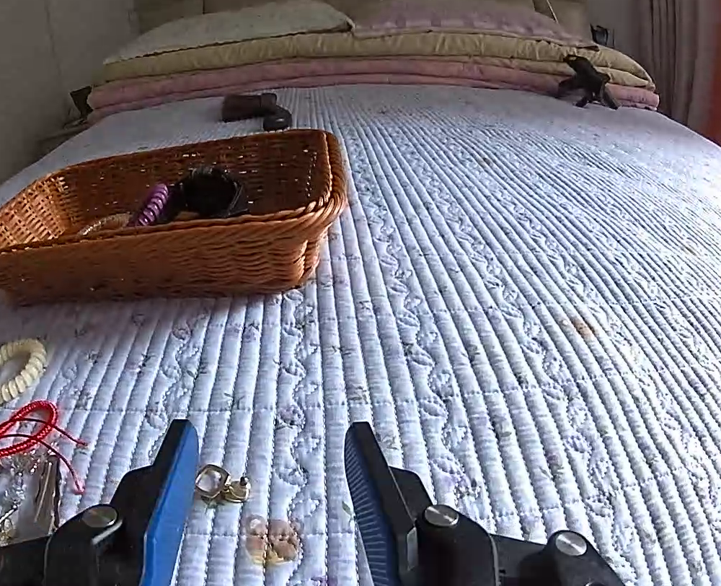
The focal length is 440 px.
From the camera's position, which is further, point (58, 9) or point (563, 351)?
point (58, 9)

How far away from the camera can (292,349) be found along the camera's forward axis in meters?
0.23

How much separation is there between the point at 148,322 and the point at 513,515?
229 mm

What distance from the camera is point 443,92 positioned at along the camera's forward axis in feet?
3.11

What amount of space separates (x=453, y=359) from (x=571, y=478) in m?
0.09

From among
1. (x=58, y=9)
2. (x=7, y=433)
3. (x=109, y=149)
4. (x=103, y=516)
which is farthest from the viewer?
(x=58, y=9)

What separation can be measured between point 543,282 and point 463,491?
17.5cm

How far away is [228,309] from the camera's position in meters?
0.27

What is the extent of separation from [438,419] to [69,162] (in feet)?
2.39

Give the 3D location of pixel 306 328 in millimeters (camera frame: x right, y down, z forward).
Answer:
(-30, 20, 249)

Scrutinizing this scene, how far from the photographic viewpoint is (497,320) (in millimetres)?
255

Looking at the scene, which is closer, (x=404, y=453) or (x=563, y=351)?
(x=404, y=453)

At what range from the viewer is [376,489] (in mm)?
89

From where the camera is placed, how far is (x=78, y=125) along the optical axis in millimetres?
1456

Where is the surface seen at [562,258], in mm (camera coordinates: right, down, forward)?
(157, -28, 319)

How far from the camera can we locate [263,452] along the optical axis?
7.03 inches

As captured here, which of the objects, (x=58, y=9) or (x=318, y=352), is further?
(x=58, y=9)

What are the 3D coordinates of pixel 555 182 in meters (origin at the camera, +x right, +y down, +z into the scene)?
(0.228, -0.126, 0.465)

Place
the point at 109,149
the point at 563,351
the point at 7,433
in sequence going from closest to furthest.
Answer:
the point at 7,433, the point at 563,351, the point at 109,149

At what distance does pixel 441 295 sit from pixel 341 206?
8.7 cm

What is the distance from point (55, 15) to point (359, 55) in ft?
5.02

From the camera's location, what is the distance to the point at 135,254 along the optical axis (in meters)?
0.23

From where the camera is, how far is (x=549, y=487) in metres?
0.16
